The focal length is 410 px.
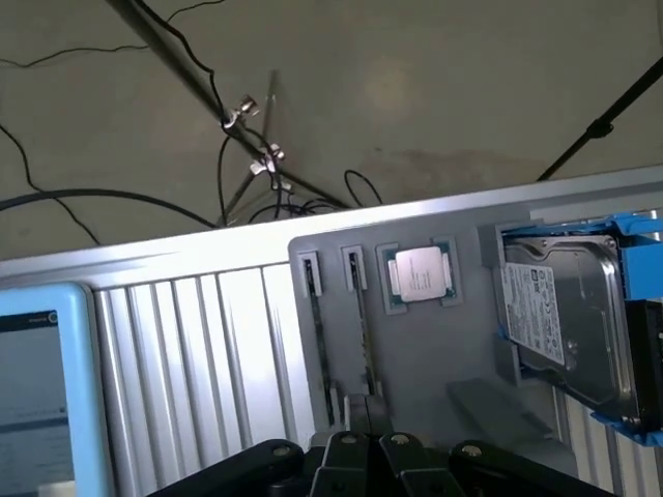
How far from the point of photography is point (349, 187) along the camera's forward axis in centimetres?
121.3

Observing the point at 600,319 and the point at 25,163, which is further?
the point at 25,163

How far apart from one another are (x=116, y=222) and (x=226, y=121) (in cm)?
87.3

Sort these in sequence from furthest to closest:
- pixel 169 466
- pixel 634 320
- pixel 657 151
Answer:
pixel 657 151, pixel 169 466, pixel 634 320

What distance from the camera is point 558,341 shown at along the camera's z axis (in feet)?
0.82

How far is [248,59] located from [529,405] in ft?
3.90

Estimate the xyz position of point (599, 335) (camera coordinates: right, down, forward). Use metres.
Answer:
(0.140, 0.043, 0.211)

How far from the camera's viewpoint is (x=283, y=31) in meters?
1.21

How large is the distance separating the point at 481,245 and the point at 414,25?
1.12m

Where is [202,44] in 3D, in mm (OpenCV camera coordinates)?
(-382, -624, 1204)

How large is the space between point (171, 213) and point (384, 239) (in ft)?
3.38

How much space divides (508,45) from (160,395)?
4.402 ft

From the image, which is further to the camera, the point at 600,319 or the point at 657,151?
the point at 657,151

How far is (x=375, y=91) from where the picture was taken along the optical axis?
1.22 metres

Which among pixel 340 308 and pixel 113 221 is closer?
pixel 340 308

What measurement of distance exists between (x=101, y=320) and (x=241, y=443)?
0.536 feet

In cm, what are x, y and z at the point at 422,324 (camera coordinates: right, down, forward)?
(7.7, 6.0, 34.4)

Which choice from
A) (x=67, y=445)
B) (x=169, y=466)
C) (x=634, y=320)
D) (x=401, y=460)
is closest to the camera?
(x=401, y=460)

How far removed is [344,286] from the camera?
1.123 ft

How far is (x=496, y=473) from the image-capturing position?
9.4 centimetres

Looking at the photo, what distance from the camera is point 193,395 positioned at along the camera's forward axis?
355 millimetres

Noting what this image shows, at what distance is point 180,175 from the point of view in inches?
48.23

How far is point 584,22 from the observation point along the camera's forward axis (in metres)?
1.22
